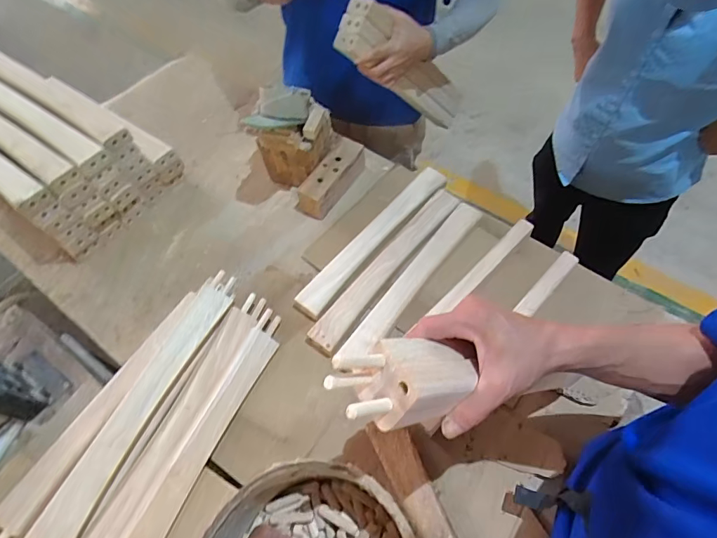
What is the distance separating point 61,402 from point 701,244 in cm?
203.6

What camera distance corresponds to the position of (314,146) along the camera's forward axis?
746 millimetres

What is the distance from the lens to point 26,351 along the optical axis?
2.323 feet

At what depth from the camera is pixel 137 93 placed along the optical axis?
0.980 metres

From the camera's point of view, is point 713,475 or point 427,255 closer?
point 713,475

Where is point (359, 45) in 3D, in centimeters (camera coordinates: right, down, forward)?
(0.3, -35.1, 68.6)

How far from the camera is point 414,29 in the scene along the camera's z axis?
704mm

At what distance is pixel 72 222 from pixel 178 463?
1.398ft

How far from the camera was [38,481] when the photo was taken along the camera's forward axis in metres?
0.581

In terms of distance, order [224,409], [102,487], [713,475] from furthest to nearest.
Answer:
[224,409], [102,487], [713,475]

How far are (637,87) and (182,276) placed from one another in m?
0.833

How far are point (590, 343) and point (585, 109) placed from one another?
613 mm

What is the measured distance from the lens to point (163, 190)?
2.736 ft

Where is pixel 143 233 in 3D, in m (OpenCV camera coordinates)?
(-0.391, -0.065, 0.818)

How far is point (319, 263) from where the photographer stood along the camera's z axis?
76.5cm

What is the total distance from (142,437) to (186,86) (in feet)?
2.567

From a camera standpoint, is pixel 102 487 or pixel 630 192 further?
pixel 630 192

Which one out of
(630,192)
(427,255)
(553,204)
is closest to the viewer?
(427,255)

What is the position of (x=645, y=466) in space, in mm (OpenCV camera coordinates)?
(226, 155, 332)

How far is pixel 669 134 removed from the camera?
74.0 centimetres

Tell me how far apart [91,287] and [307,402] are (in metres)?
0.418

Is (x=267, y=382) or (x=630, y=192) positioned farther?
(x=630, y=192)

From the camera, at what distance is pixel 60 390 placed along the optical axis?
0.669 m
